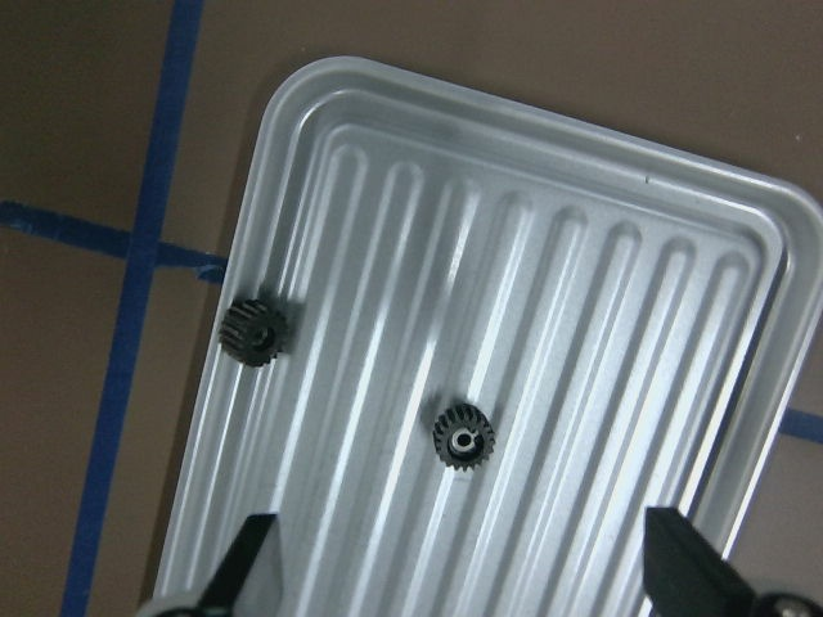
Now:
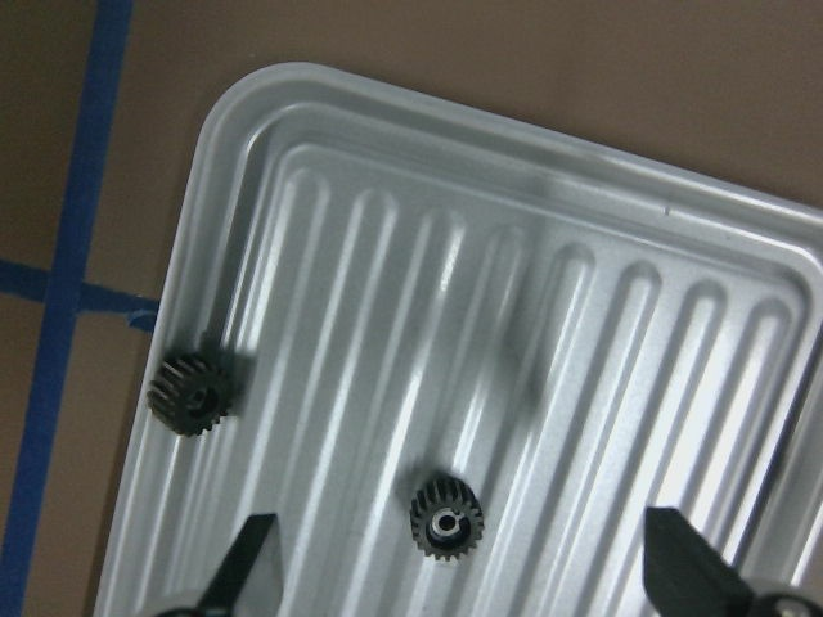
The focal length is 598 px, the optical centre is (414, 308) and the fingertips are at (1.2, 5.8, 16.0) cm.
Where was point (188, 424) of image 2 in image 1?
[252, 357]
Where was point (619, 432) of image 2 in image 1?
[606, 365]
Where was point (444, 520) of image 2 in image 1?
[461, 438]
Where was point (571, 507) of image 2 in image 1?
[567, 428]
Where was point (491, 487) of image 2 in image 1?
[501, 411]
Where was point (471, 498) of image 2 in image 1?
[484, 419]
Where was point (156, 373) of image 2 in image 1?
[225, 314]
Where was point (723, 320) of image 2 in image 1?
[693, 271]
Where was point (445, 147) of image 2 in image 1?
[464, 126]
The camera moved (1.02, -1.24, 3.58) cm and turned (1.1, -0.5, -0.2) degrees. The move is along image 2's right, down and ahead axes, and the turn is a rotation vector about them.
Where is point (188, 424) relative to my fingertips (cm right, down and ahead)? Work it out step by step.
Same point in image 1: (252, 357)
Lens distortion: small
With the camera's turn undone = (252, 357) rotated by (-1.1, 0.5, 0.2) degrees = (257, 368)
Parallax in x = 257 - 188 = 69 px
Pixels from centre = 257 - 414 = -157 px
Depth = (focal length * move right - pixels from centre * move ahead) / parallax = (598 * 1.02 - (-157) * 3.58) / 69 = (609.96 - (-562.06)) / 69 = 1172.02 / 69 = 17.0 cm
Right of the camera = (x - centre x) * depth / focal length = (188 - 414) * 17.0 / 598 = -6.4 cm
Down from the camera = (y - centre y) * depth / focal length = (424 - 308) * 17.0 / 598 = 3.3 cm
Offset = (right, down, depth) - fingertips = (-6.4, 3.3, 17.0) - (1.2, 5.8, 16.0) = (-7.6, -2.5, 1.0) cm
Between the fingers? no
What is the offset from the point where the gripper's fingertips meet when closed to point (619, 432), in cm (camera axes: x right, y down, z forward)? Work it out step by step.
Same point in image 1: (606, 365)
Lens distortion: small
With the camera's turn undone = (606, 365) rotated by (-1.1, 0.5, 0.2) degrees = (612, 377)
Parallax in y = 377 - 432 = -55 px
Pixels from centre = 377 - 308 = 69 px
Depth = (focal length * move down - pixels from centre * move ahead) / parallax = (598 * (-1.24) - 69 * 3.58) / (-55) = (-741.52 - 247.02) / (-55) = -988.54 / (-55) = 18.0 cm
Right of the camera = (x - centre x) * depth / focal length = (619 - 414) * 18.0 / 598 = 6.2 cm
Down from the camera = (y - centre y) * depth / focal length = (432 - 308) * 18.0 / 598 = 3.7 cm
Offset = (right, down, depth) - fingertips = (6.2, 3.7, 18.0) - (1.2, 5.8, 16.0) = (5.0, -2.1, 2.0) cm
Between the fingers? no
